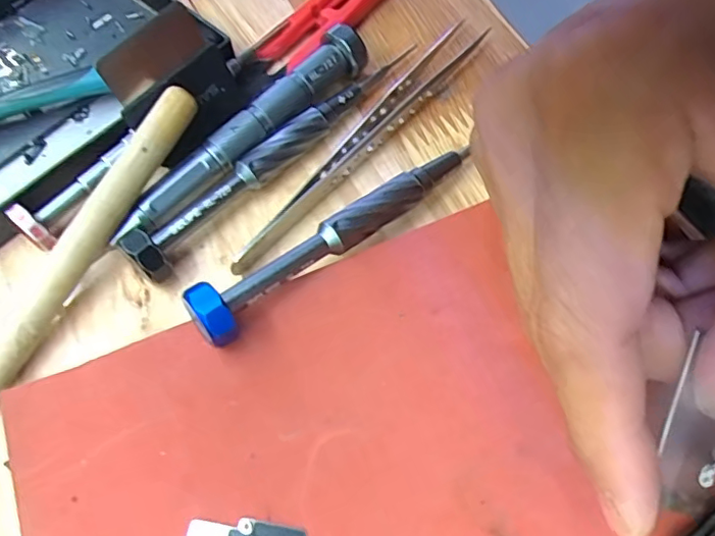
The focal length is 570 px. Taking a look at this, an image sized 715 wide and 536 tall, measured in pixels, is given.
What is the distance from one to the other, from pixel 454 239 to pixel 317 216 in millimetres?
46

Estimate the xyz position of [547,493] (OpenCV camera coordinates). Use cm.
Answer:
(4.6, 5.5, 13.8)

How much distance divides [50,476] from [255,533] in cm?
5.5

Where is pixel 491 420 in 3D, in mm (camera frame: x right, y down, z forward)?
(34, 39, 147)

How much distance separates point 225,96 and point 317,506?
0.138m

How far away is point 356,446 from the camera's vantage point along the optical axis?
5.69 inches

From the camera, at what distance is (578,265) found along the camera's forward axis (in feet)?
0.324

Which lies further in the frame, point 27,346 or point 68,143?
point 68,143

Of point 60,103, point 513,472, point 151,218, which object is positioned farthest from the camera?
point 60,103

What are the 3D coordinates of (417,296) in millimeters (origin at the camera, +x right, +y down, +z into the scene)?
(17, 8, 164)

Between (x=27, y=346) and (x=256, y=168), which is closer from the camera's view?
(x=27, y=346)

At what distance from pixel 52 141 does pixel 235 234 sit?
0.255 ft

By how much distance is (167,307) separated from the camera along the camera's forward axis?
173mm

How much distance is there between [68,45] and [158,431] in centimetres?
15.9

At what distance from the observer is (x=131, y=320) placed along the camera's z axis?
172 millimetres

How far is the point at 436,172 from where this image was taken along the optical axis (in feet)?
0.596

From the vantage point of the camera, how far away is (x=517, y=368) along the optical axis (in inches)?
6.00

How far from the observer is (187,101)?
177 mm

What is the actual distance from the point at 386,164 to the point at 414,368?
75 millimetres

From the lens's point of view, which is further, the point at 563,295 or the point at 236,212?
the point at 236,212

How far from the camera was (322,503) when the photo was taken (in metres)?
0.138

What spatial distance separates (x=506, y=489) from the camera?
0.139 meters

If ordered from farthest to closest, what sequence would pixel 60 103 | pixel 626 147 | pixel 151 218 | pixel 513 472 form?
pixel 60 103 > pixel 151 218 > pixel 513 472 > pixel 626 147
